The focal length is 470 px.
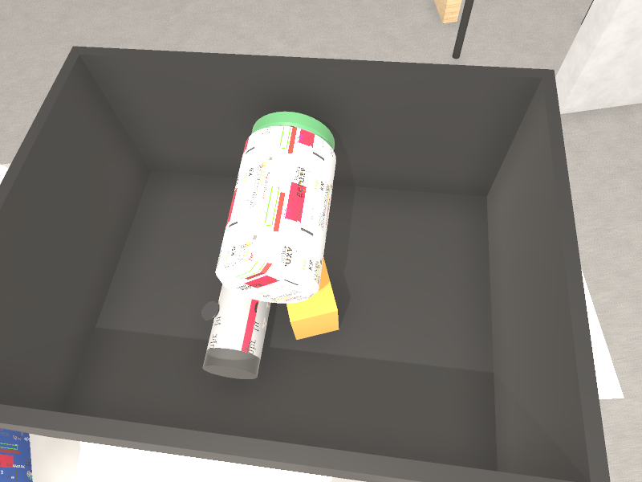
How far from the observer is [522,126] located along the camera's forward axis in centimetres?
40.8

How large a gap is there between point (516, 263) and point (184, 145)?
13.62 inches

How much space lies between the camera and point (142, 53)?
40.2cm

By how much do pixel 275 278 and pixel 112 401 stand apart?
213 mm

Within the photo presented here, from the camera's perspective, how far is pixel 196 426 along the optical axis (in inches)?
16.49

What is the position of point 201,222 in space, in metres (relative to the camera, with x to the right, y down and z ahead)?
(-0.131, -0.020, 0.517)

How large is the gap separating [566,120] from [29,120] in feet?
6.352

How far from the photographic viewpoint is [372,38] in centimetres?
188.0

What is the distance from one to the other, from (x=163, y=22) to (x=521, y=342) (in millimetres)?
2070

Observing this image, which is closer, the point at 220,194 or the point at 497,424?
the point at 497,424

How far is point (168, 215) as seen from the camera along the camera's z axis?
20.61 inches

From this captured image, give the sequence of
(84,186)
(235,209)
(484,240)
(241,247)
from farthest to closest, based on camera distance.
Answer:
(484,240) → (84,186) → (235,209) → (241,247)

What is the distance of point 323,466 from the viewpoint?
0.813ft

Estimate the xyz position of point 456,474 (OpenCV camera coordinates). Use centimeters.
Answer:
(6.9, 11.9, 24.3)

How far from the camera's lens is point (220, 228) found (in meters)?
0.512

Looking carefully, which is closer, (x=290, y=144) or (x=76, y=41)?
(x=290, y=144)

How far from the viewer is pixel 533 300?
0.343 metres
